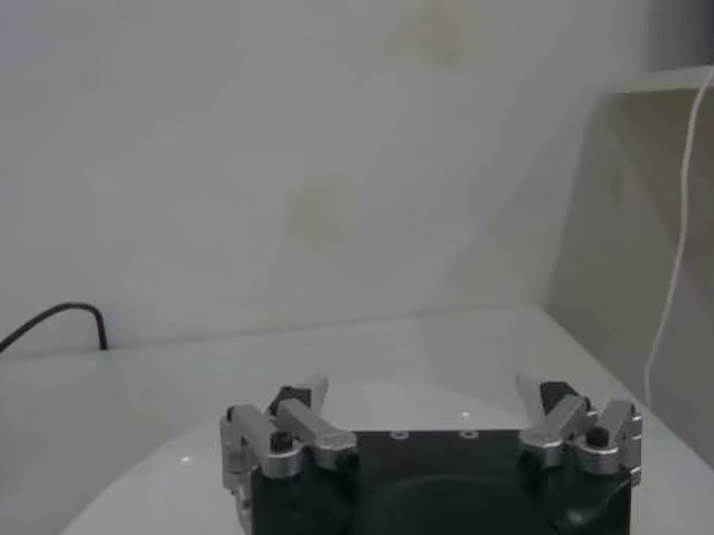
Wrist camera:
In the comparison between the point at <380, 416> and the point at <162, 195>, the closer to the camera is the point at <380, 416>.
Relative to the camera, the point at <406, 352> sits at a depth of 507 millimeters.
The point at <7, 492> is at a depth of 371 millimeters.
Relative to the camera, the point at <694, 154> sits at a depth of 541 millimeters.
